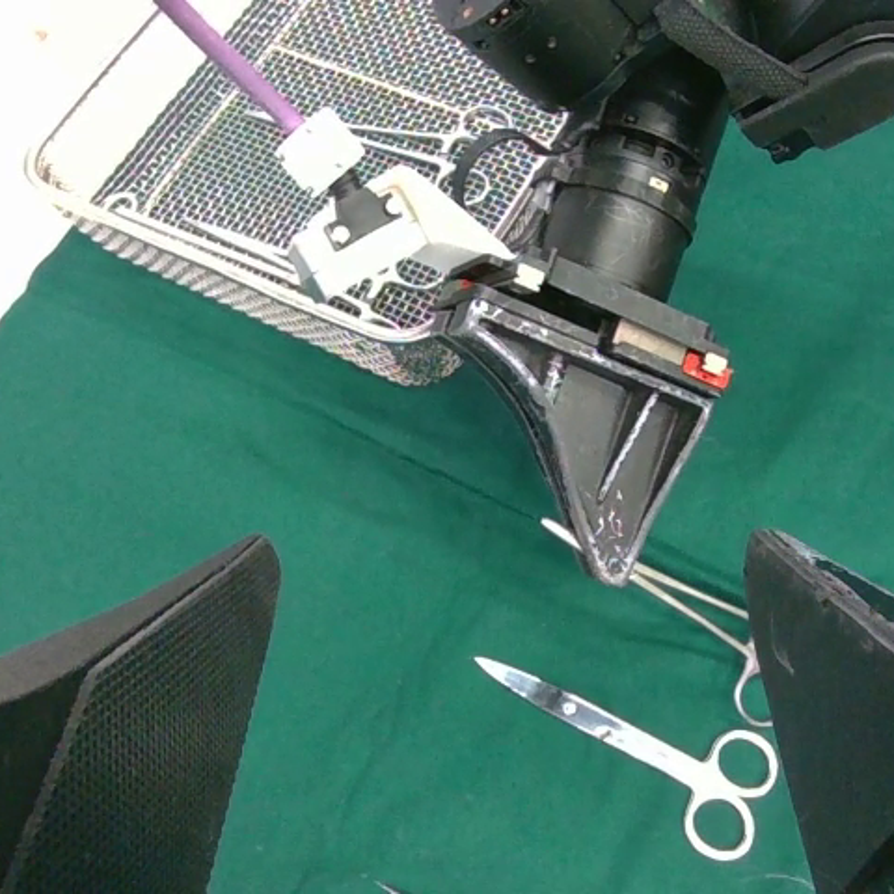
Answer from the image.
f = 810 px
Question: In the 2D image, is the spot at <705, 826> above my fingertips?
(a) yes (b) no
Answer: (b) no

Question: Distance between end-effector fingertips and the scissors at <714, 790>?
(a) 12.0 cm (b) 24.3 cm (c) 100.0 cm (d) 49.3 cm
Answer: (b) 24.3 cm

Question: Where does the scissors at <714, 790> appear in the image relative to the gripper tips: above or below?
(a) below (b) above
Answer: (a) below

